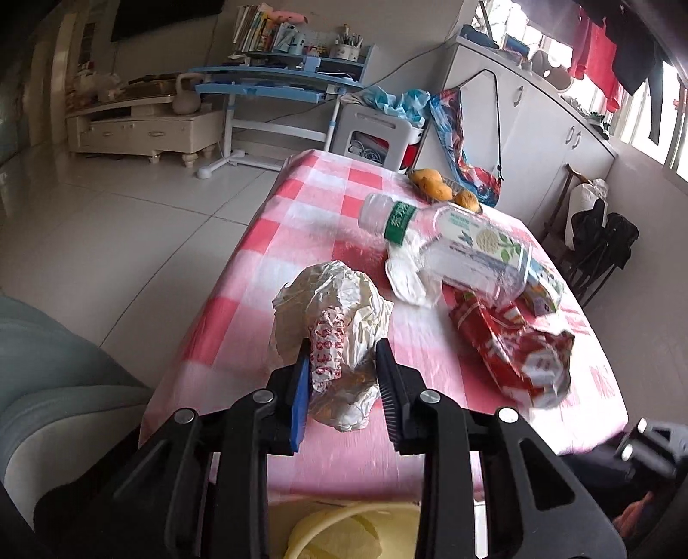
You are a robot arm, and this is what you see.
Input: How far does the surface at (266, 254) lie from the point of view of this shot? A rough figure will do.
Output: The camera is 22 centimeters from the surface at (266, 254).
Input: Depth to the blue desk at (275, 86), please. A rough figure will do.
Output: Its depth is about 81 centimeters.
Input: what is distance of the surface at (413, 332) to the camera
A rough figure will do.
Output: Roughly 20 centimeters.
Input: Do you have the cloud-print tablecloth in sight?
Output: no
